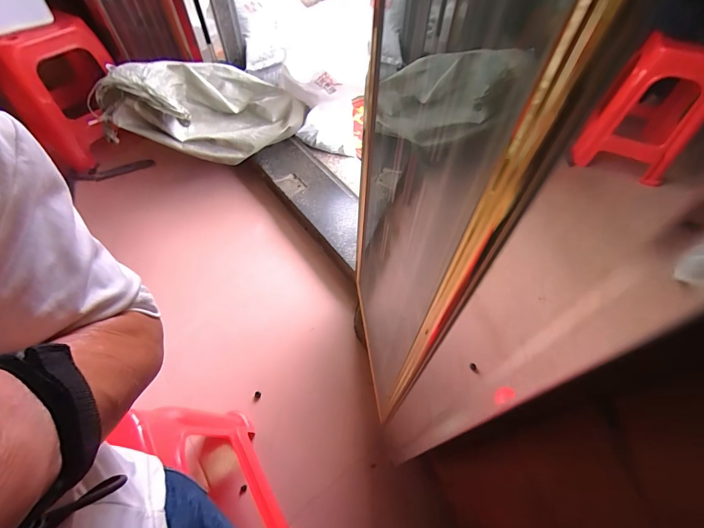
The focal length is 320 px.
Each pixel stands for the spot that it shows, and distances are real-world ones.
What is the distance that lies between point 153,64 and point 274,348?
1020mm

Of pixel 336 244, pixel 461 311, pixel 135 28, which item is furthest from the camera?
pixel 135 28

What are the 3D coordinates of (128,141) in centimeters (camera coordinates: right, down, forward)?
(-99.2, -54.4, 143.7)

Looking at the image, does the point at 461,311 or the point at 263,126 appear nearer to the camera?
the point at 461,311

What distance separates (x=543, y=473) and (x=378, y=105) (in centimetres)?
130.8

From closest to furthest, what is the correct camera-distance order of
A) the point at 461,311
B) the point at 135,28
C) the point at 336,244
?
the point at 461,311, the point at 336,244, the point at 135,28

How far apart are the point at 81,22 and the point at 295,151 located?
0.936 m

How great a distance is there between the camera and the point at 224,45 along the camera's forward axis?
1.416 m

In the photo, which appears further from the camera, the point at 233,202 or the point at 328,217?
the point at 233,202

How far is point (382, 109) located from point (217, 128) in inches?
26.12

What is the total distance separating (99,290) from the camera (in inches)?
8.37

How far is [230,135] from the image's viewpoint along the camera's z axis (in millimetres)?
1221

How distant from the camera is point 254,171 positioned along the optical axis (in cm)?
137.1

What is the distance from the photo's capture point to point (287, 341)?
102.0 cm

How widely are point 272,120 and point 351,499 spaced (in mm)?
1308

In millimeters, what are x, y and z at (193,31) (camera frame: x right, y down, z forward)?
(-615, -903, 1260)

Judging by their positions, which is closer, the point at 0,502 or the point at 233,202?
the point at 0,502

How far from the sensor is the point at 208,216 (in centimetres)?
140.3

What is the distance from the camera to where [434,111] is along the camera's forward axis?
1257 mm

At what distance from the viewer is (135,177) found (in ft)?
4.915

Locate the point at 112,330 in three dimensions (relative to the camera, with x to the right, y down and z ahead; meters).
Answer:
(-0.156, 0.043, 0.212)

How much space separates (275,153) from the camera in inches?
54.74

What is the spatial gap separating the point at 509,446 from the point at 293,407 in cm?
65.1
